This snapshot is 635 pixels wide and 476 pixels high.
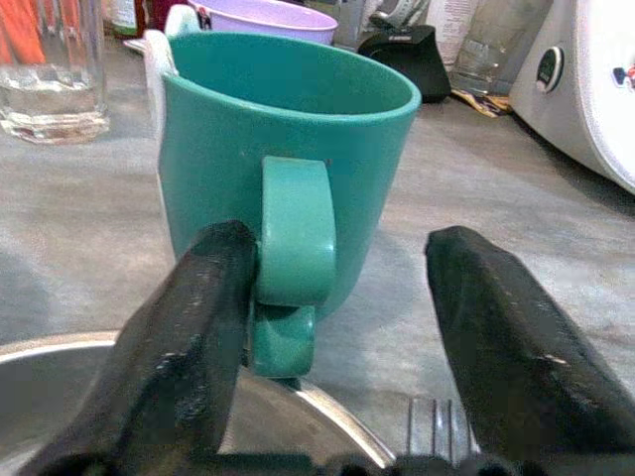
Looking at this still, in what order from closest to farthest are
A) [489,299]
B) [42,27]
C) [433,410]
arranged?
[489,299], [433,410], [42,27]

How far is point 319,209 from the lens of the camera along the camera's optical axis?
8.9 centimetres

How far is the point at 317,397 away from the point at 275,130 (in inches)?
2.64

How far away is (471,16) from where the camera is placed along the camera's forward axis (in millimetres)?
463

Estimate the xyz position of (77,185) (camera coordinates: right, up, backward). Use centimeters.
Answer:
(-12.8, 2.6, -21.6)

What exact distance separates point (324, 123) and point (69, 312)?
121 millimetres

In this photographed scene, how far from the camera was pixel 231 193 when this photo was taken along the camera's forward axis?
0.10m

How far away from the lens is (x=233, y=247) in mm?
90

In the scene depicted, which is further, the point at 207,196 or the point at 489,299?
the point at 207,196

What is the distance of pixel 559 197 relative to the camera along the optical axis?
302 mm

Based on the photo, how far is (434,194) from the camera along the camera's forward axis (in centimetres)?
27.3

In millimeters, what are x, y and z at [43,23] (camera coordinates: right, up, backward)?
(-145, 112, -214)

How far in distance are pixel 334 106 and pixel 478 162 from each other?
0.21 meters

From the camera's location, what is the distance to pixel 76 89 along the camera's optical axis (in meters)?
0.24

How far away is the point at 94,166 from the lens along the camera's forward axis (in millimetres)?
235

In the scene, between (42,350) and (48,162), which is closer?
(42,350)

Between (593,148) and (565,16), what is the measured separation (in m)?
0.15

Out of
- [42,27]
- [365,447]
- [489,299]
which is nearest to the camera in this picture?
[489,299]

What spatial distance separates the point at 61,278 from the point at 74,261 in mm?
11

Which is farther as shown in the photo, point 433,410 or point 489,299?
point 433,410

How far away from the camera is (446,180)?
0.966 ft

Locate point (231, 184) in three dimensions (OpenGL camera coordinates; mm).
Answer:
(-22, 13, -103)

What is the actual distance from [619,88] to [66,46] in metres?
0.35
